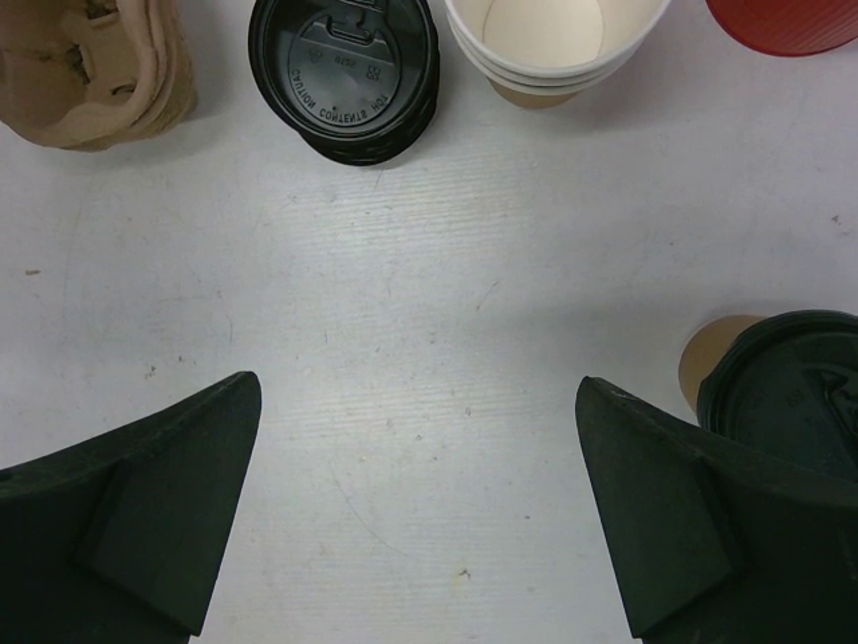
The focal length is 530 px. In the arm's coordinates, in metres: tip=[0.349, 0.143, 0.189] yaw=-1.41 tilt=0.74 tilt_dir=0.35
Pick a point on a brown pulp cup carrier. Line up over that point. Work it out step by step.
Brown pulp cup carrier: pixel (97, 74)
Going straight down, the gripper lands at: (469, 308)
Gap right in the picture: about -0.227 m
Gap up in the picture: about 0.141 m
Picture right, in the arm's axes = (cos(yaw), sin(yaw)) = (cos(-1.41), sin(-1.41)) = (0.160, -0.987)
Picture up, in the arm's axes = (-sin(yaw), cos(yaw)) = (0.987, 0.160)
Move = gap right * picture right + gap up * picture up = -0.227 * (0.160, -0.987) + 0.141 * (0.987, 0.160) = (0.103, 0.247) m
New position = tip + move = (0.349, 0.143) + (0.103, 0.247) = (0.452, 0.390) m
Distance to move = sqrt(0.103^2 + 0.247^2) = 0.268 m
Lined up before moving (within 0.02 m)? 0.268 >= 0.02, so no
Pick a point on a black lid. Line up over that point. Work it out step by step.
Black lid: pixel (346, 70)
Going straight down, the gripper lands at: (469, 308)
Gap right in the picture: about -0.060 m
Gap up in the picture: about 0.127 m
Picture right, in the arm's axes = (cos(yaw), sin(yaw)) = (cos(-1.41), sin(-1.41)) = (0.160, -0.987)
Picture up, in the arm's axes = (-sin(yaw), cos(yaw)) = (0.987, 0.160)
Move = gap right * picture right + gap up * picture up = -0.060 * (0.160, -0.987) + 0.127 * (0.987, 0.160) = (0.116, 0.080) m
New position = tip + move = (0.349, 0.143) + (0.116, 0.080) = (0.465, 0.223) m
Distance to move = sqrt(0.116^2 + 0.080^2) = 0.141 m
Lined up before moving (within 0.02 m)? 0.141 >= 0.02, so no
